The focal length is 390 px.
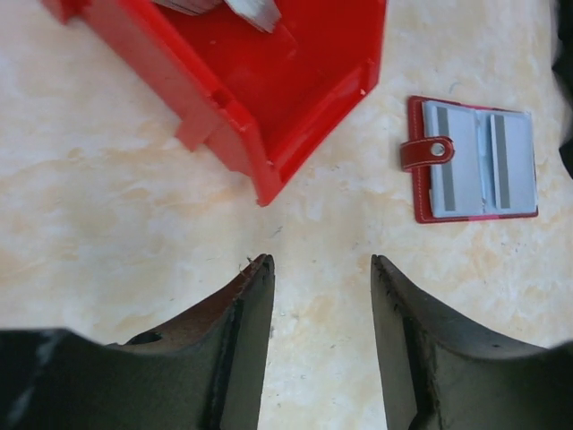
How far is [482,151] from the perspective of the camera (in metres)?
0.325

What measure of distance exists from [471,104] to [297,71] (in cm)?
17.8

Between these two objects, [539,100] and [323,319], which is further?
[539,100]

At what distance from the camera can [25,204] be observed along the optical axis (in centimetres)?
20.3

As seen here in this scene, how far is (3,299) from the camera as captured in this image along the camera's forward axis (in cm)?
19.7

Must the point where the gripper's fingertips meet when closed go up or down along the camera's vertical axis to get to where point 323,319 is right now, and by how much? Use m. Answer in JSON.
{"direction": "down", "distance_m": 0.052}

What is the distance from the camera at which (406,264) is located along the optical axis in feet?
0.974

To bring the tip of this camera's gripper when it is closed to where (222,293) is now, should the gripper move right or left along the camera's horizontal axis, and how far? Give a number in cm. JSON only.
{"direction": "left", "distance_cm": 3.1}

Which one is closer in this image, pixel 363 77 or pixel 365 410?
pixel 363 77

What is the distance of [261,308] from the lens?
0.116 m

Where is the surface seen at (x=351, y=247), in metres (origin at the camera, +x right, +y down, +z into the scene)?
(0.047, 0.024, 0.278)

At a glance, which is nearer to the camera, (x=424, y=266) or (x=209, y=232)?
(x=209, y=232)

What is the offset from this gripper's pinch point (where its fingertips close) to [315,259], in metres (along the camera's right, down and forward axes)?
(0.007, 0.011, 0.117)

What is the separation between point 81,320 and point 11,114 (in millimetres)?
109

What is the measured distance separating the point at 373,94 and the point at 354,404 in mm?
230

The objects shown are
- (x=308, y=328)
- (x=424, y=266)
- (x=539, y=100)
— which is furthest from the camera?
(x=539, y=100)

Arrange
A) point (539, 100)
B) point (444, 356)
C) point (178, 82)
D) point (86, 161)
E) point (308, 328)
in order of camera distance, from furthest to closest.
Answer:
1. point (539, 100)
2. point (308, 328)
3. point (86, 161)
4. point (178, 82)
5. point (444, 356)

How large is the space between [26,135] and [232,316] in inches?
6.99

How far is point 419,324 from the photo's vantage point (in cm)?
7.9

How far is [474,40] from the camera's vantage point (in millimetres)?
349

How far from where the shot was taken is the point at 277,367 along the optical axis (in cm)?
24.9

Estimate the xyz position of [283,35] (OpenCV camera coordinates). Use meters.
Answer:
(-0.002, -0.123, 0.265)

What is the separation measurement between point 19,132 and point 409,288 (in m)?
0.203

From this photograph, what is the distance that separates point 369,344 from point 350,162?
0.134 m

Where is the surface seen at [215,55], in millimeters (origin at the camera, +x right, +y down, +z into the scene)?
(-44, -100, 245)

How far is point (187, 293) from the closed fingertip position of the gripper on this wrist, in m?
0.111

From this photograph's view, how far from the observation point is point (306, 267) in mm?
262
